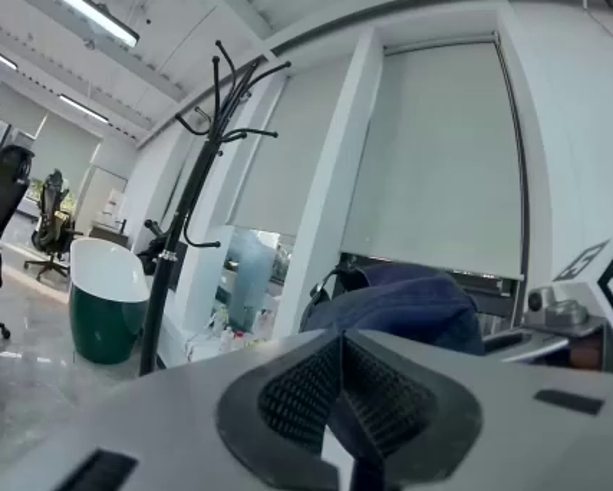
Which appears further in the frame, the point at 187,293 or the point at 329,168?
the point at 187,293

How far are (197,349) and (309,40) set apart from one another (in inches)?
94.24

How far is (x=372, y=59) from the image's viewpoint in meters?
0.999

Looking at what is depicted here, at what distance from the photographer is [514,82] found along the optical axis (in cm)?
58.0

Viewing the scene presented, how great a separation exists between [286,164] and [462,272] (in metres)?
1.128

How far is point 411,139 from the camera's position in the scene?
900 mm

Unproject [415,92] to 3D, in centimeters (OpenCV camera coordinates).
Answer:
(58.9, -84.9, 92.8)

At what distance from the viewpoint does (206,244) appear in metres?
0.689

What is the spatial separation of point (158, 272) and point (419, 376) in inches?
27.86

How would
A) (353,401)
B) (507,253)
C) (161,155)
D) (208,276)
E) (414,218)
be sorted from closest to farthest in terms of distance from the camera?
(353,401)
(507,253)
(414,218)
(208,276)
(161,155)

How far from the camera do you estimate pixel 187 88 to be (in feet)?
8.288

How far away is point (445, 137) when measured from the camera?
80.0cm

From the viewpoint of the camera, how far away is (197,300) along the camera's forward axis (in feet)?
4.671

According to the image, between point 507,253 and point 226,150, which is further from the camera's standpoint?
point 226,150

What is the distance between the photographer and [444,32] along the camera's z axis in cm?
81.0

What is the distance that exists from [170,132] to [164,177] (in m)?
1.101

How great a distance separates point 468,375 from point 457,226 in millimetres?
858

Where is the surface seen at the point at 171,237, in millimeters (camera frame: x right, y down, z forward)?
(-400, -16, 604)

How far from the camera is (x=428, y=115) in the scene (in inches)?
34.07

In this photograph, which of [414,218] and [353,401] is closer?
[353,401]

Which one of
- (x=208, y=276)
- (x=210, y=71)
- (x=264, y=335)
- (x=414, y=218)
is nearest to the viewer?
(x=414, y=218)

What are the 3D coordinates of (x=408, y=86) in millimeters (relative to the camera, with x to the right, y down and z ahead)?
(567, -913, 960)

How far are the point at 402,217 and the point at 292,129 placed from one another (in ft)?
3.254
